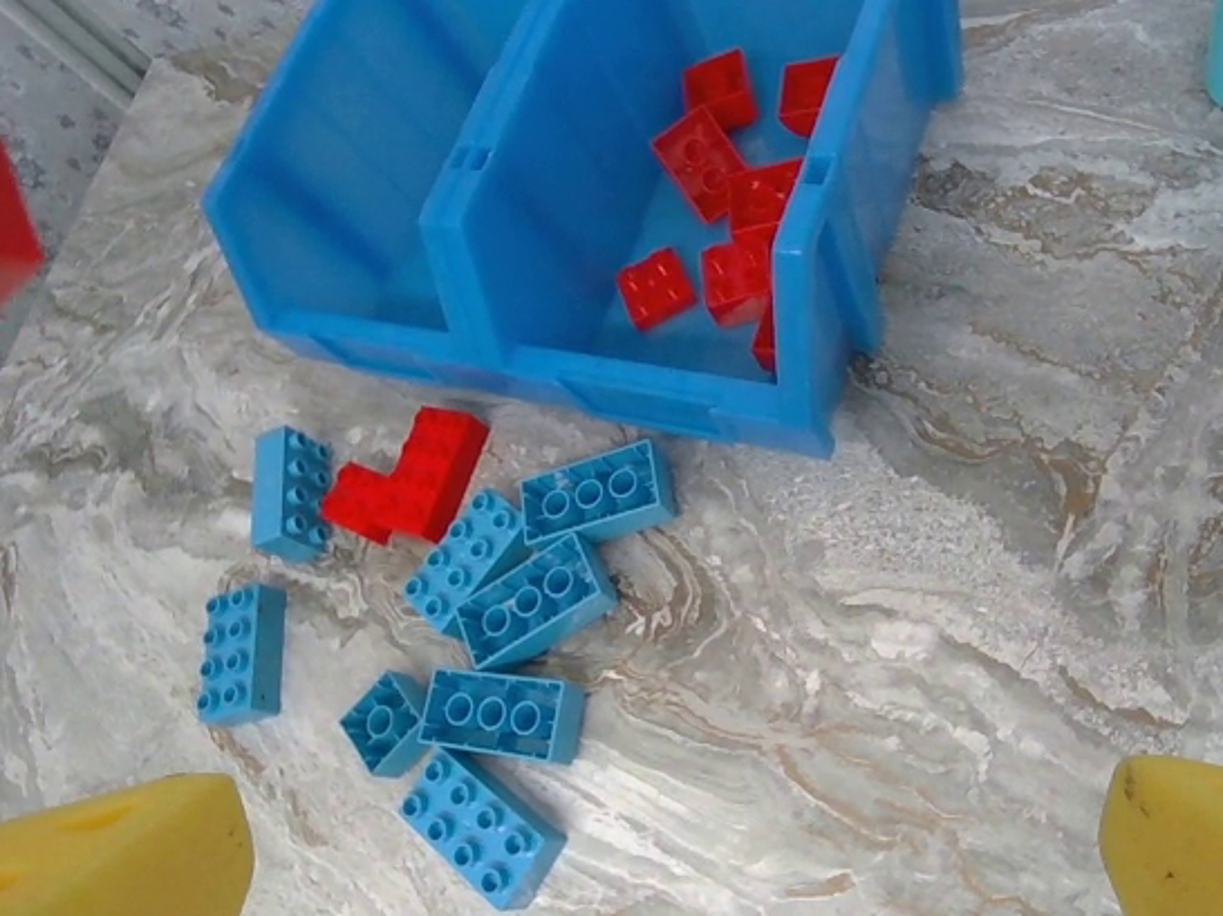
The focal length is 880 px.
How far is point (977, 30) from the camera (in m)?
0.420
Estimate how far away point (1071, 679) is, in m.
0.300
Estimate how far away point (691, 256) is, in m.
0.427
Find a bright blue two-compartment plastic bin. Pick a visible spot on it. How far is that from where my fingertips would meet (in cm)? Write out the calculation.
Where the fingertips would meet: at (676, 806), depth ≈ 9.3 cm
Bright blue two-compartment plastic bin: at (487, 195), depth ≈ 34.5 cm
Forward = object depth − fingertip depth = 34.5 − 9.3 = 25.2 cm
Right of the fingertips ≈ -7.2 cm
Down from the fingertips ≈ -14.6 cm
Straight-line distance = √(forward² + right² + down²) = √(25.2² + (-7.2)² + (-14.6)²) = 30.0 cm
